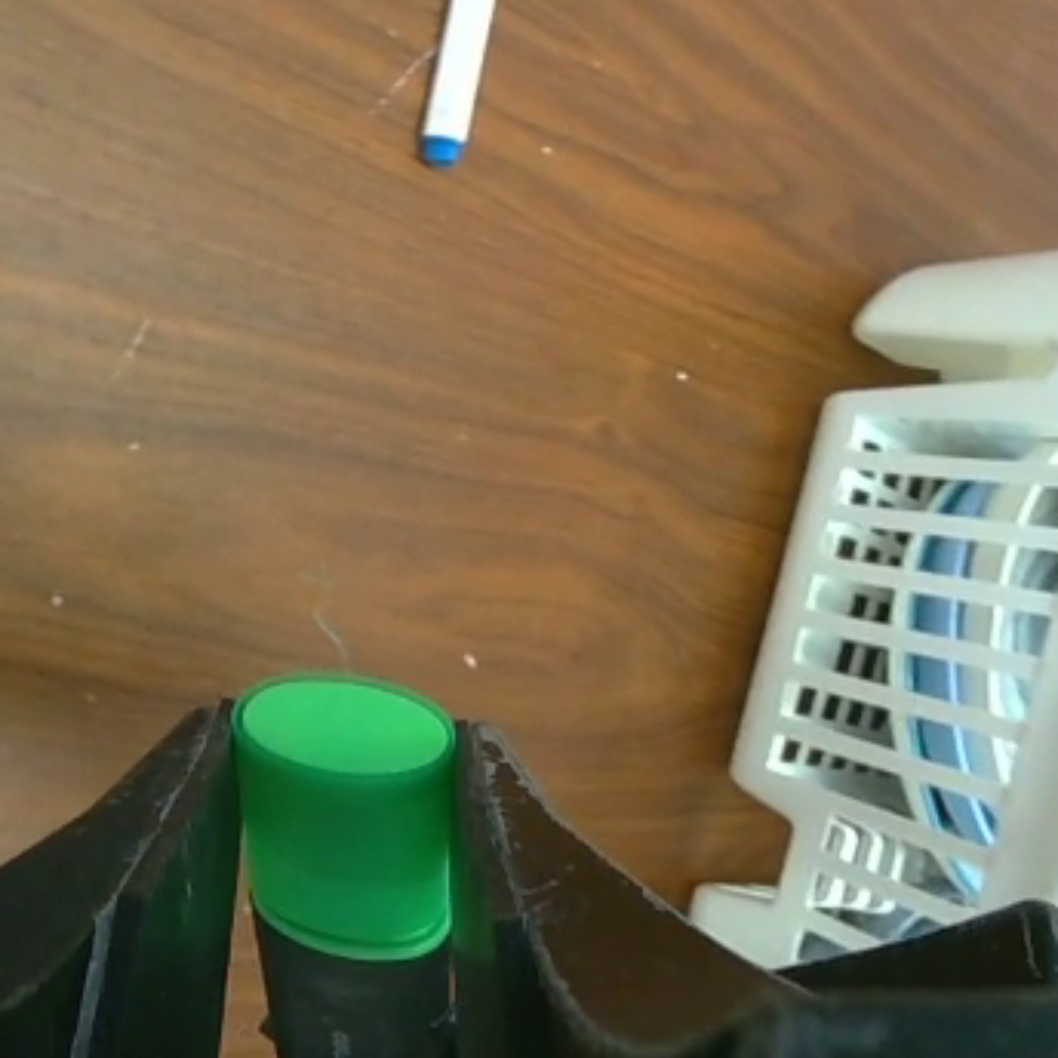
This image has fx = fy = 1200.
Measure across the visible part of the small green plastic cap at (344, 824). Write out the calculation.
Real size ≈ 3.4 cm
Edges: (344, 678), (344, 954)
Size in the image = 954 - 678 = 276 px
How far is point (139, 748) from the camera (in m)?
0.348
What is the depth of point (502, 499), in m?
0.416
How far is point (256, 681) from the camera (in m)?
0.368
